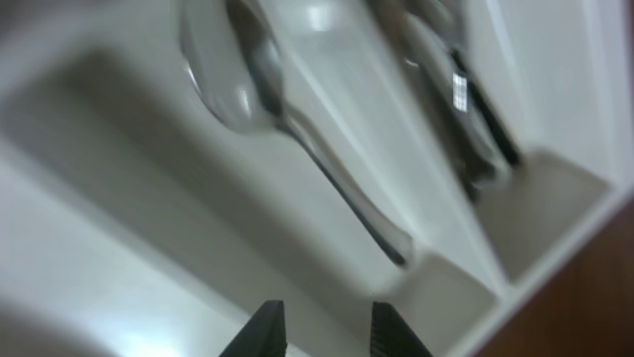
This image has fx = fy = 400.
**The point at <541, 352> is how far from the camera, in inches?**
Around 16.2in.

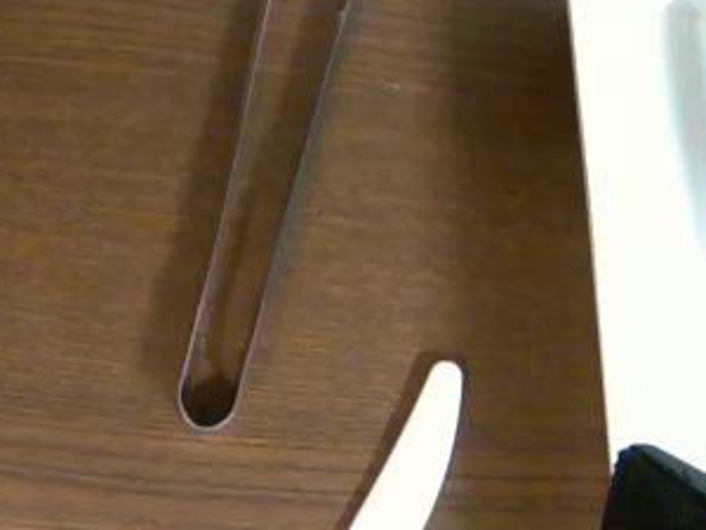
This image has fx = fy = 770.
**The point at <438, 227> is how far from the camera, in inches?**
Around 12.3in.

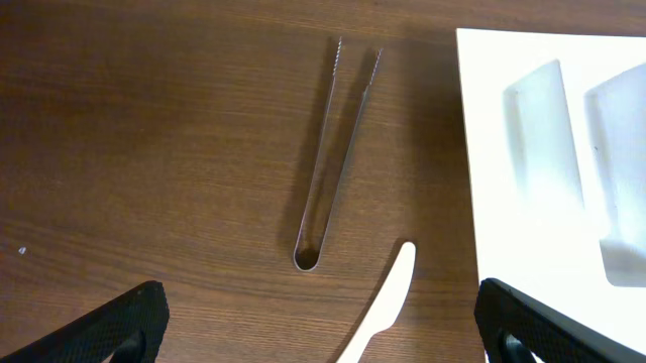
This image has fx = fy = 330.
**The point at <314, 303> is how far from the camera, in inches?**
Around 10.8in.

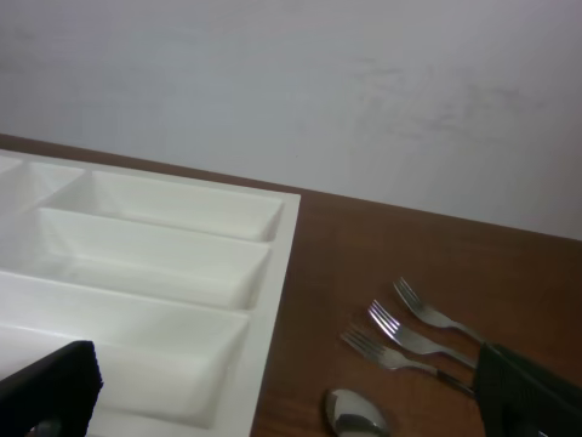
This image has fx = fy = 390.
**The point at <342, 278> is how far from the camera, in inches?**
Around 17.1in.

